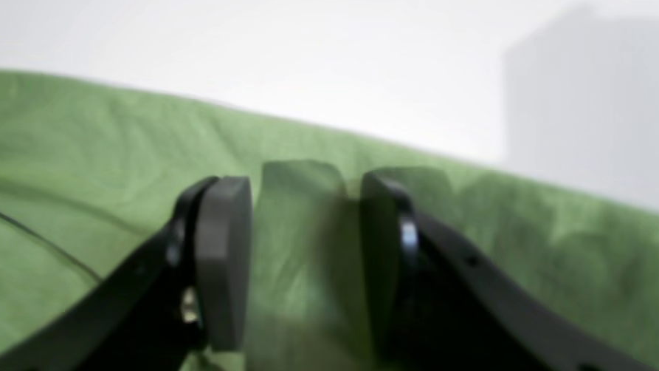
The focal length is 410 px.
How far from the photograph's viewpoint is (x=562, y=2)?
10.9 centimetres

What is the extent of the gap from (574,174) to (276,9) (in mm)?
102

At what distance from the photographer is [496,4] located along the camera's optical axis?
11.4 cm

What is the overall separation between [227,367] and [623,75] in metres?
0.129

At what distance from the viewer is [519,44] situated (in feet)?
0.369

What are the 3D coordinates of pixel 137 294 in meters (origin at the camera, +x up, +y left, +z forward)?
(-0.019, 0.033, 0.067)

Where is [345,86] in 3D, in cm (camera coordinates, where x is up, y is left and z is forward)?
(3.0, -0.5, 12.8)

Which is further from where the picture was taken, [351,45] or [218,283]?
[351,45]

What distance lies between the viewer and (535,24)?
11.1 cm

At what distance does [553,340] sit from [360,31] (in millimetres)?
99

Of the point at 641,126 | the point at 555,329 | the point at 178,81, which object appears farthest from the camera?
the point at 178,81

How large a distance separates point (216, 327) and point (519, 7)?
11.1 centimetres

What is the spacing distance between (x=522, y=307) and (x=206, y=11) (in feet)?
0.453

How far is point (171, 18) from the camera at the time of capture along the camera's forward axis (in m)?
0.153

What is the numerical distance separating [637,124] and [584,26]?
28 mm

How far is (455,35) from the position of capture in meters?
0.118

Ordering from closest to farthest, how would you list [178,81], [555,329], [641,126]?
[555,329]
[641,126]
[178,81]

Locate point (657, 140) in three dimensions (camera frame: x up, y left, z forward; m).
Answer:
(0.011, -0.079, 0.103)

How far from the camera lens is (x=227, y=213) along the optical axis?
3.23 inches

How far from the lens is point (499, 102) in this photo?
114 mm

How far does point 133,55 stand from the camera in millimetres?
158

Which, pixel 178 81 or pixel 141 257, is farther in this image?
pixel 178 81
